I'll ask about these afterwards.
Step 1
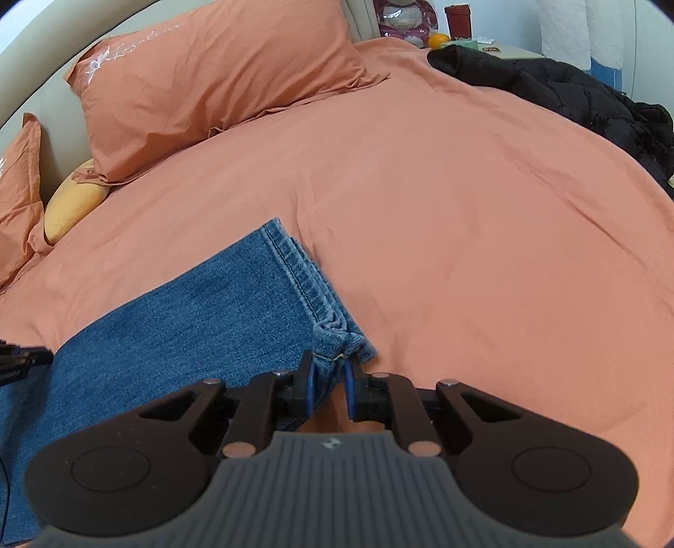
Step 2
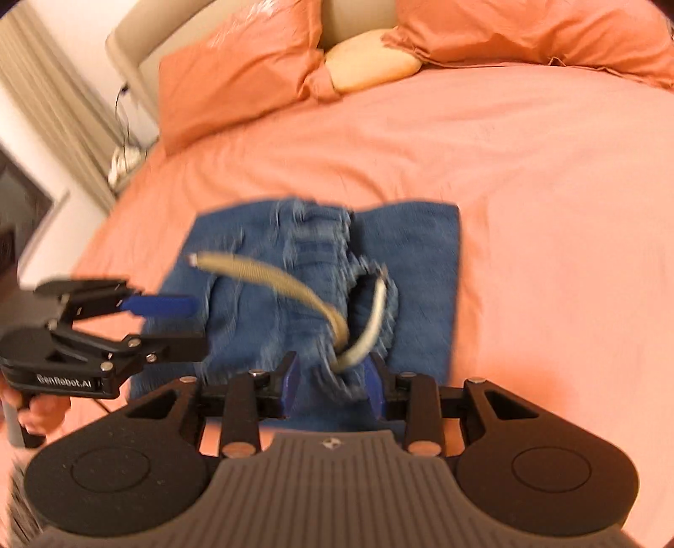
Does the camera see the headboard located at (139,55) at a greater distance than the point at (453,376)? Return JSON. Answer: {"result": true}
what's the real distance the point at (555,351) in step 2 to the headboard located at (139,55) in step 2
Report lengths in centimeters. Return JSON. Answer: {"result_cm": 157.0}
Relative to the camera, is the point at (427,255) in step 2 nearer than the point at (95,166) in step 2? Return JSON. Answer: {"result": true}
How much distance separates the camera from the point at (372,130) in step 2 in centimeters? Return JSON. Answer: {"result_cm": 44.0}
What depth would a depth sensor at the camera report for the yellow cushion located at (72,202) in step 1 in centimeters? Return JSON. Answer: {"result_cm": 50.9}
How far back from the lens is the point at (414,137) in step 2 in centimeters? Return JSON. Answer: {"result_cm": 39.0}
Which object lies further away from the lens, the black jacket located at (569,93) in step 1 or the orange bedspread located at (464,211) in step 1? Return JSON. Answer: {"result": "black jacket"}
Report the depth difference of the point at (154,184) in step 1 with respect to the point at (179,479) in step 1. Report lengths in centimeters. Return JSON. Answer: {"result_cm": 42.6}
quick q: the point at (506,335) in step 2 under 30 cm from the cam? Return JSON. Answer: {"result": true}
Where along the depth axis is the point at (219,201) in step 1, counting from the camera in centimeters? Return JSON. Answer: {"result_cm": 35.9}
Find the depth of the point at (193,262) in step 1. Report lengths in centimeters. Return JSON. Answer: {"result_cm": 29.8}
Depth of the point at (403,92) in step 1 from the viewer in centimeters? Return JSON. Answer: {"result_cm": 46.0}
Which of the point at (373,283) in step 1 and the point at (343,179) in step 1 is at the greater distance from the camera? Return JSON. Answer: {"result": "point at (343,179) in step 1"}
